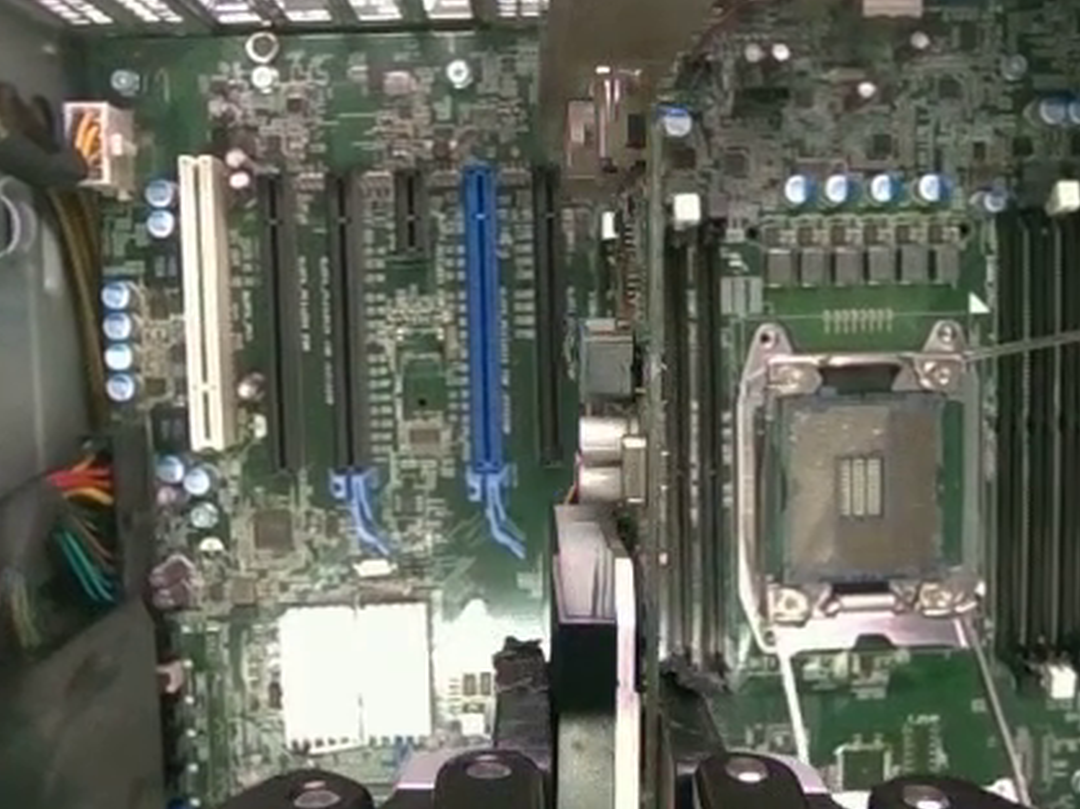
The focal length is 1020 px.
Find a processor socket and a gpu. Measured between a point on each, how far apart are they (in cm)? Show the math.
Processor socket: pixel (864, 492), depth ≈ 31.8 cm
Gpu: pixel (587, 650), depth ≈ 13.1 cm
Difference in the image plane ≈ 9.3 cm
Depth difference = 31.8 - 13.1 = 18.7 cm
Total distance = √(difference in the image plane² + depth difference²) = √(9.3² + 18.7²) = 20.9 cm
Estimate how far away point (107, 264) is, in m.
0.306
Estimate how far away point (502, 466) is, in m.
0.308
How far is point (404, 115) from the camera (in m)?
0.307
